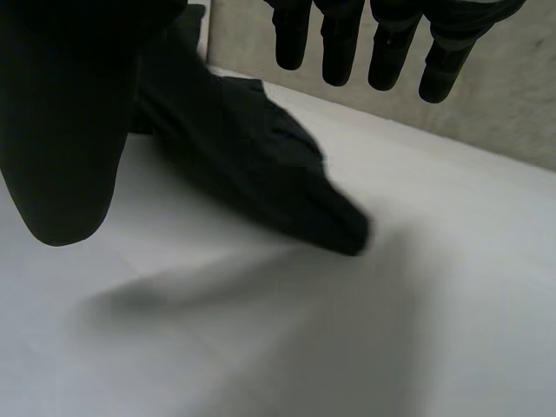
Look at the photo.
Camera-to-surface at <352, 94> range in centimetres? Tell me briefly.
The surface at <352, 94> sits about 63.9 cm away.

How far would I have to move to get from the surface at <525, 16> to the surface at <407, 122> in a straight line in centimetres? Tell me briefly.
Looks like 20.4 cm.

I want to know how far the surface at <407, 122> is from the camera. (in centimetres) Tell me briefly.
The camera is 58.8 cm from the surface at <407, 122>.

